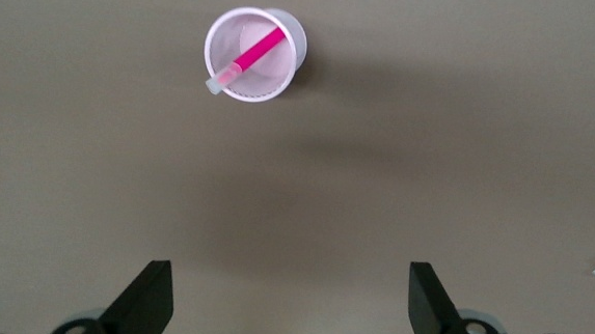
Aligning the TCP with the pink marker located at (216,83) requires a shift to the left.
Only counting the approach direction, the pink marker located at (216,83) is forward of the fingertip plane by 22.3 cm.
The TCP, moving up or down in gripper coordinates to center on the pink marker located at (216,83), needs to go 7.6 cm up.
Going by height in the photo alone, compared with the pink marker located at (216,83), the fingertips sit lower.
